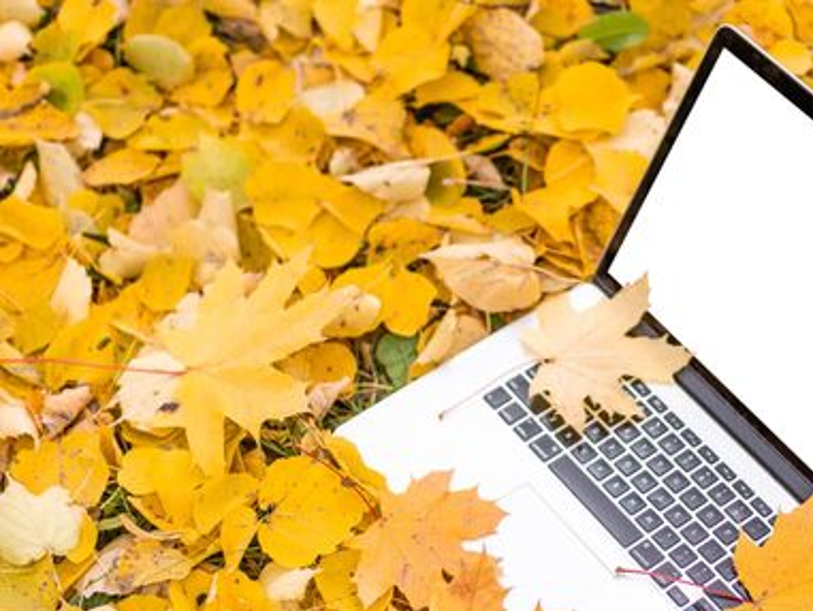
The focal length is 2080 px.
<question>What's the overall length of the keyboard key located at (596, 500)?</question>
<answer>Maybe 0.3ft.</answer>
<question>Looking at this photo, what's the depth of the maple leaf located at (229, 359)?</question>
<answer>Close to 4.7ft.</answer>
